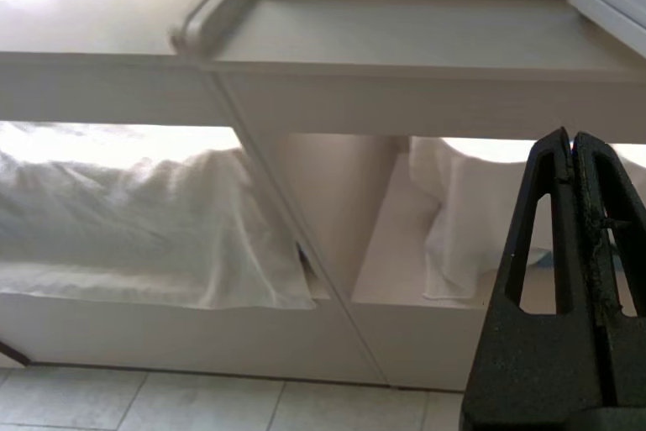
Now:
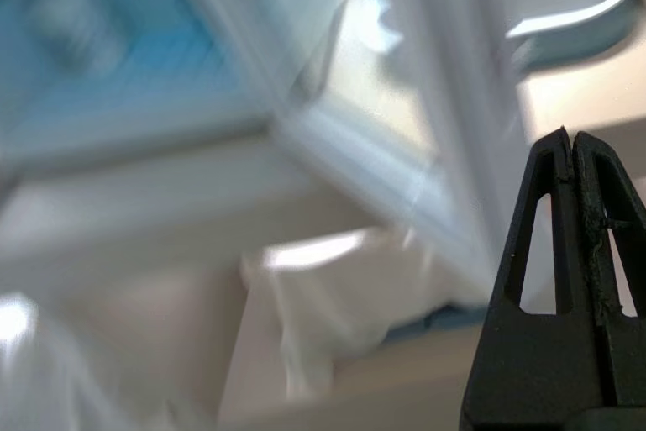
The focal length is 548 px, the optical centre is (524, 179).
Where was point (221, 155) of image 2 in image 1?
[491, 14]
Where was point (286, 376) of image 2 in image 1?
[425, 274]
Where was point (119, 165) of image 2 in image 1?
[373, 0]
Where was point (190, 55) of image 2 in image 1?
out of view
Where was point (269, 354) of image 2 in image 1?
[409, 248]
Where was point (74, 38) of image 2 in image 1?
out of view
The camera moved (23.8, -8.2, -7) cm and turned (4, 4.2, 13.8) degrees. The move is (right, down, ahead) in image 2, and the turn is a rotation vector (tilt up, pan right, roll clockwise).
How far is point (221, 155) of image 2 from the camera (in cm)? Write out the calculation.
Match in image 1: (491, 14)
Lens distortion: small
Corrected for the turn = (491, 14) rotated by (-4, -4.2, -13.8) degrees = (418, 70)
Parallax in x = 418 - 221 = 197 px
Pixels from centre = 418 - 524 = -106 px
Depth = (focal length * move right - pixels from centre * move ahead) / parallax = (548 * 23.8 - (-106) * (-7)) / 197 = (13042.4 - 742) / 197 = 12300.4 / 197 = 62.4 cm
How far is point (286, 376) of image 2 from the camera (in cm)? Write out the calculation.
Match in image 1: (425, 274)
Lens distortion: small
Corrected for the turn = (425, 274) rotated by (-4, -4.2, -13.8) degrees = (412, 342)
Parallax in x = 412 - 286 = 126 px
Pixels from centre = 412 - 524 = -112 px
Depth = (focal length * move right - pixels from centre * move ahead) / parallax = (548 * 23.8 - (-112) * (-7)) / 126 = (13042.4 - 784) / 126 = 12258.4 / 126 = 97.3 cm
